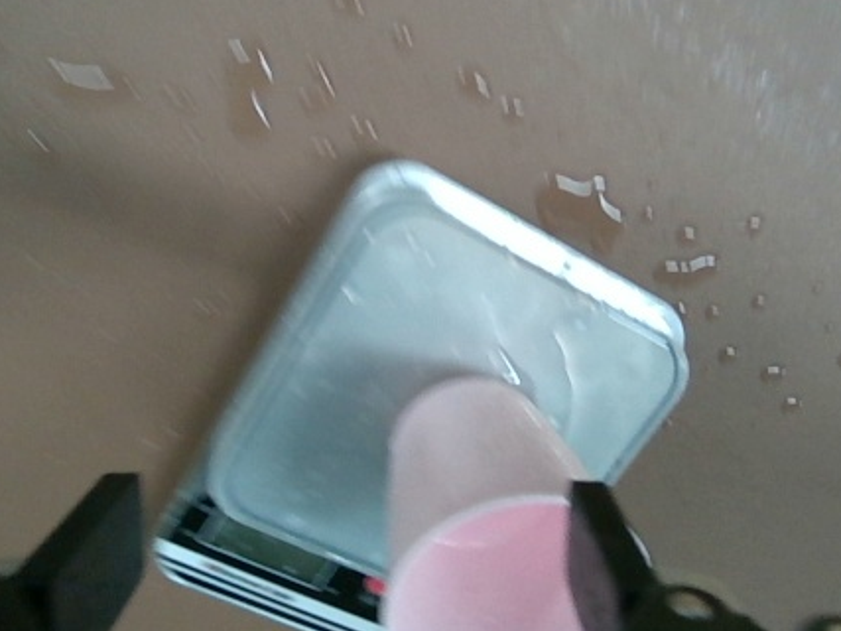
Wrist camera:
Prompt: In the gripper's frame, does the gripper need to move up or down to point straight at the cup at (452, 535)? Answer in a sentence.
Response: For pointing at the cup at (452, 535), the required vertical shift in the gripper's frame is down.

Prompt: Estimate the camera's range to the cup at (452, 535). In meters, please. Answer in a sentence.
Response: The cup at (452, 535) is at a depth of 0.220 m.

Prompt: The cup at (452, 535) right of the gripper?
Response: Yes.

